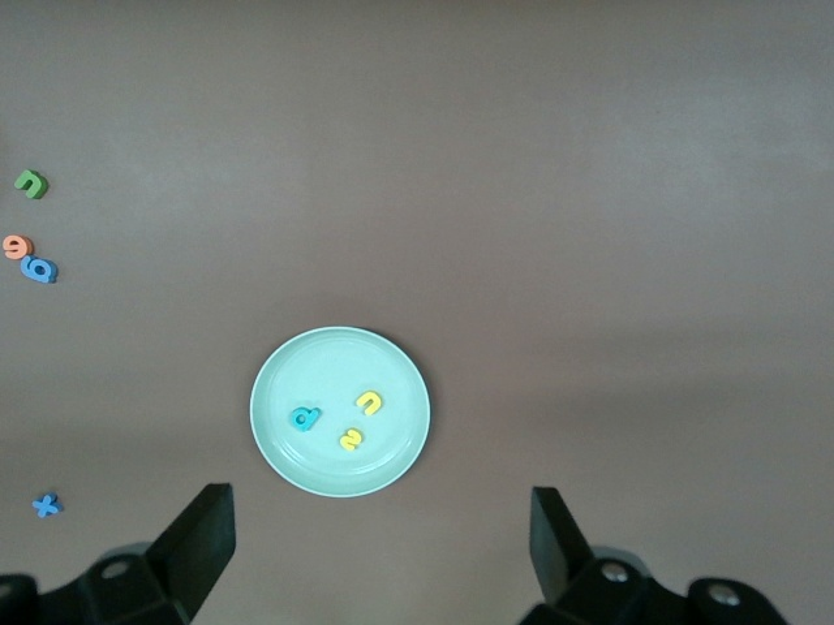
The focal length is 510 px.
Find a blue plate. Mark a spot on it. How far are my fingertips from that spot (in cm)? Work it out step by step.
Where the fingertips would meet: pixel (387, 498), depth ≈ 16.4 cm
Blue plate: pixel (336, 448), depth ≈ 58.4 cm
Ahead = object depth - fingertip depth = 58.4 - 16.4 = 42.0 cm
Right of the fingertips ≈ -8.6 cm
Down from the fingertips ≈ 9.6 cm
Total distance = √(ahead² + right² + down²) = √(42.0² + (-8.6)² + 9.6²) = 43.9 cm
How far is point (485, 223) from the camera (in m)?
0.551
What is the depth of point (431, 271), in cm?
55.9
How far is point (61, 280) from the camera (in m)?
0.559
